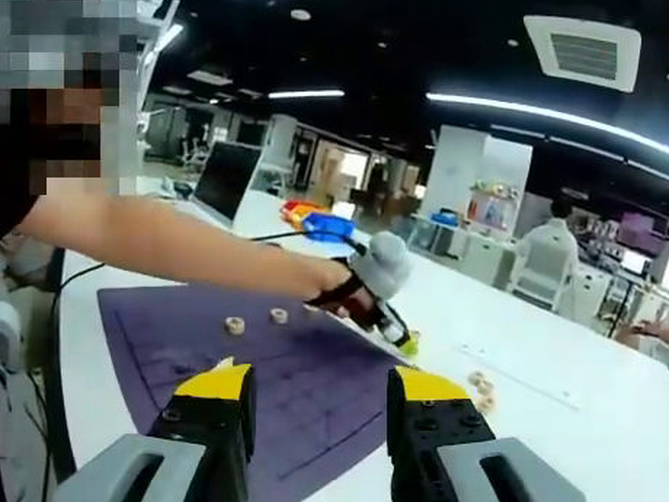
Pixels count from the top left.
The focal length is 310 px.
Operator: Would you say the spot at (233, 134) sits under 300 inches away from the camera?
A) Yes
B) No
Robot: A
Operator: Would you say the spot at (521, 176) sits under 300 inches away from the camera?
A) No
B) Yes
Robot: B
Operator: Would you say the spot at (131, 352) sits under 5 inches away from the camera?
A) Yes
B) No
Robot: B
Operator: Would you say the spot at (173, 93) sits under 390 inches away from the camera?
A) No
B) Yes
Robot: B
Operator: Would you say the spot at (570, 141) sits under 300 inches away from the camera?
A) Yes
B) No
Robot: A
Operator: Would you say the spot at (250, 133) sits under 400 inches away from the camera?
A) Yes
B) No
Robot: A
